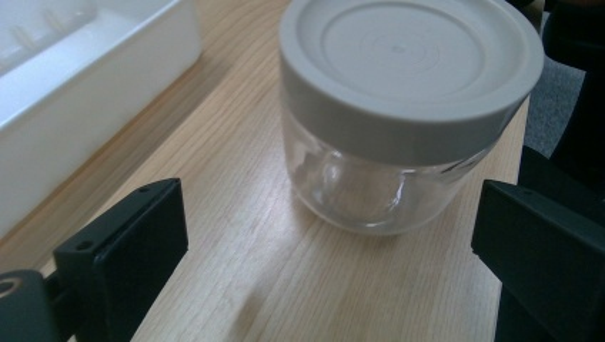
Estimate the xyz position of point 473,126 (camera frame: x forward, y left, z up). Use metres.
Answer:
(0.080, -0.044, 0.012)

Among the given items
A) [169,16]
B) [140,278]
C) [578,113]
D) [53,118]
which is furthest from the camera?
[578,113]

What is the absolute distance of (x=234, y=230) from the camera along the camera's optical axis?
6.03 inches

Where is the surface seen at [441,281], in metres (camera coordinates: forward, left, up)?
(0.137, -0.062, -0.049)

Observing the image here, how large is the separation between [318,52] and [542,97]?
1.269 metres

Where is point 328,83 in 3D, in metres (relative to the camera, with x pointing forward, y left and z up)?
(0.083, -0.007, 0.024)

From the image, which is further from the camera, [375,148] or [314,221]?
[314,221]

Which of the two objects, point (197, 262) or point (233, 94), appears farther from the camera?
point (233, 94)

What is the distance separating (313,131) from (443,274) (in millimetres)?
95

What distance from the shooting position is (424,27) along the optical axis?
0.356 ft

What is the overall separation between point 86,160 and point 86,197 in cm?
2.0

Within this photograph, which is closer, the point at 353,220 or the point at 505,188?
the point at 505,188

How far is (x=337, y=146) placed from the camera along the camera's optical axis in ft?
0.299

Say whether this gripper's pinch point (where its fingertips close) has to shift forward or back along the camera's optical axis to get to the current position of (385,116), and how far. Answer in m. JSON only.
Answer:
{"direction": "back", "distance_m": 0.036}

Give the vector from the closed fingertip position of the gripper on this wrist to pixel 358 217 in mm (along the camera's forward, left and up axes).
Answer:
(29, -16, -14)

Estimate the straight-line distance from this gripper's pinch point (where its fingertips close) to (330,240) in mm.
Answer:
44

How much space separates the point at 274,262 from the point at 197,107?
0.377ft

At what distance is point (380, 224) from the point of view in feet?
0.469

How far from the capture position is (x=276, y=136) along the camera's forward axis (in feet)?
0.610

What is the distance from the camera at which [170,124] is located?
192 millimetres

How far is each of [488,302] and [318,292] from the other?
2.87 inches

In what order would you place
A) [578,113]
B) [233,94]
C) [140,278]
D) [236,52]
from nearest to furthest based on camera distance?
[140,278]
[233,94]
[236,52]
[578,113]

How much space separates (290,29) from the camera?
0.096 m

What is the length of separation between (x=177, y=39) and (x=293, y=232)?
5.39 inches

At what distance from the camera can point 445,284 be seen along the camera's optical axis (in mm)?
137

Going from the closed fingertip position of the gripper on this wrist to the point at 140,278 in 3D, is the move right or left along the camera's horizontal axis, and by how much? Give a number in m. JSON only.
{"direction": "left", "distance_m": 0.046}

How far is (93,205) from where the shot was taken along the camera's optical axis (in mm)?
162
